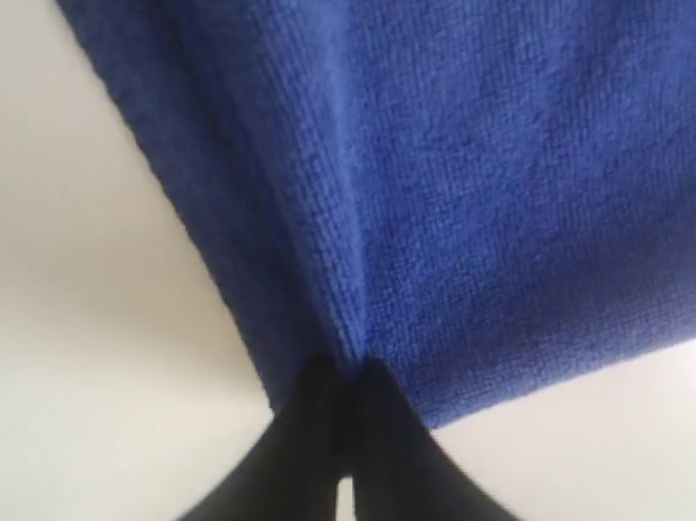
**distance from camera to pixel 96,514, in millimeters?**
Depth: 153 millimeters.

**In three-dimensional space, how far apart are pixel 120,486 and pixel 398,69, in millimeters?**
I'd say 118 millimeters.

**Are the camera and pixel 366,386 separated by more than 60 millimeters? Return a boolean.**
true

**What's the distance from my viewpoint to pixel 501,37, in millimeters?**
I'd estimate 109 millimeters.

**Camera-to-pixel 398,69 range, in millimeters?**
The depth is 109 millimeters.

**Report the depth value at pixel 262,488. Answer in millimeters.**
It's 74 millimeters away.

**how far away is pixel 431,407 from the camera in this shot
Answer in millimeters.**
That's 136 millimeters.

**From the camera, how far is pixel 120,486, in millimeters?**
About 150 millimeters from the camera.

